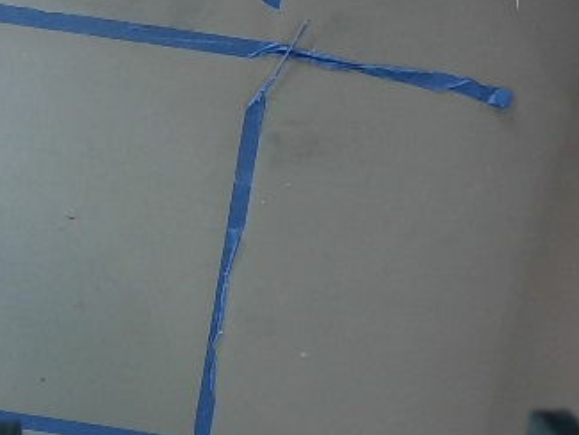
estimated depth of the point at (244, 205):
45.9 cm
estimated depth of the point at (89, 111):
43.9 cm
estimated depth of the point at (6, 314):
46.9 cm
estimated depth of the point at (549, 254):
47.7 cm
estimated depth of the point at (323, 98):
44.5 cm
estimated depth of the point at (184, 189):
45.5 cm
